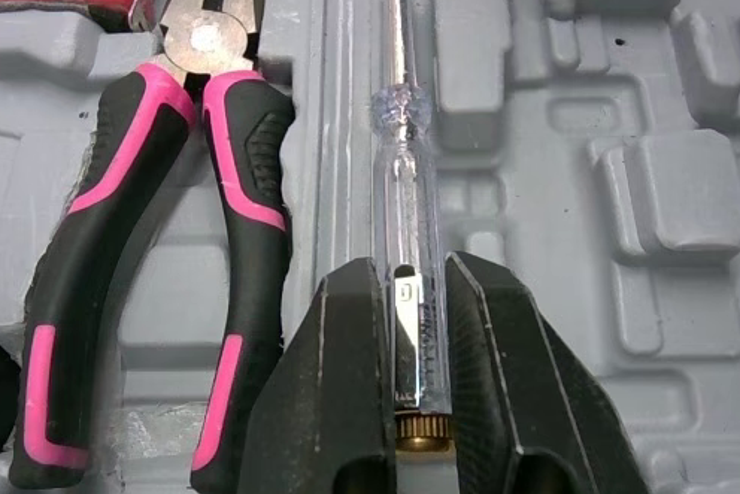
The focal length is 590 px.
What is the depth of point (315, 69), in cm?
14.7
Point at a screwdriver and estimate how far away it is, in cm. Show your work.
Position in the image: (403, 172)
Edges: (375, 194), (436, 191)
Span in pixels = √((436 - 375)² + (194 - 191)²) = 61 px
Physical span ≈ 1.3 cm
Depth = focal length · physical span / span in pixels = 590 · 1.3 / 61 = 12.6 cm
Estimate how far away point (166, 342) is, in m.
0.14
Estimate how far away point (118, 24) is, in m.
0.16
